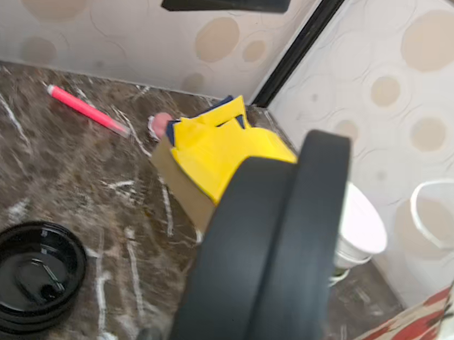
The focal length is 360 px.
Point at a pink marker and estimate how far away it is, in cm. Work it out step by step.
Position in the image: (61, 95)
Endpoints: (47, 87), (129, 134)
Size in the image = sqrt((129 - 47)^2 + (134 - 87)^2) = 95 px
True size: about 13.6 cm
Distance = focal length * true size / size in the image = 360 * 13.6 / 95 = 51.5 cm
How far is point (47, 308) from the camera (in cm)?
29.6
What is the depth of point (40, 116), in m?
0.51
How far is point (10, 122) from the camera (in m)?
0.48
